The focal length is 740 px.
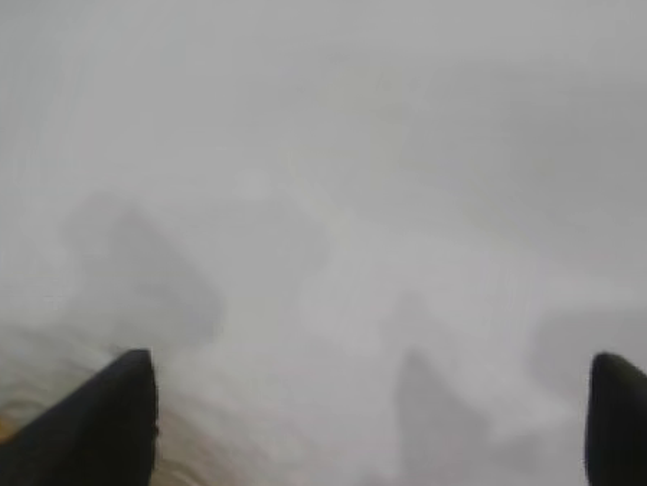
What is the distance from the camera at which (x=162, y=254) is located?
0.999 ft

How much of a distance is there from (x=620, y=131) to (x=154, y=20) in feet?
0.711

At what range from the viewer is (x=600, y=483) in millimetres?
104

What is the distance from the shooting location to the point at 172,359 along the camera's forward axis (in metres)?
0.287

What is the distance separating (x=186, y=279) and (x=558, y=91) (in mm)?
157

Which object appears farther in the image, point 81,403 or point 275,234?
point 275,234

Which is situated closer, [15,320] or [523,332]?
[523,332]

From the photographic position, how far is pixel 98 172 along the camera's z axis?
332mm

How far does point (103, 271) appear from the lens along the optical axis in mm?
315

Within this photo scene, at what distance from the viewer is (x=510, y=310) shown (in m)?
0.238

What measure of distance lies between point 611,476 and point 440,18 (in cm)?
21.6

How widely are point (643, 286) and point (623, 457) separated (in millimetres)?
140

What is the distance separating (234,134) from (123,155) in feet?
0.181

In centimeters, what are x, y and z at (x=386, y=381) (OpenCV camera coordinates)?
(2.1, 4.6, 24.9)

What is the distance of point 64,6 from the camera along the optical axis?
37.6 centimetres

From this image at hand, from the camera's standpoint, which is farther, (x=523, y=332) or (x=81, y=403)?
(x=523, y=332)

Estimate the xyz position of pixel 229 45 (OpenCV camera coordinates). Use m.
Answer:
(-0.041, -0.086, 0.322)

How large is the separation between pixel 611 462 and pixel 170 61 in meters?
0.281

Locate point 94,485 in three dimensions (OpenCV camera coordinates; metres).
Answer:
(-0.027, 0.028, 0.091)

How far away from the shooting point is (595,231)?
0.233 metres

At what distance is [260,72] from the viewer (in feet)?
1.019

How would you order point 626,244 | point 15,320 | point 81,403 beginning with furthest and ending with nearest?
1. point 15,320
2. point 626,244
3. point 81,403

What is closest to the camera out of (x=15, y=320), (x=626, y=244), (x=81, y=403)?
(x=81, y=403)
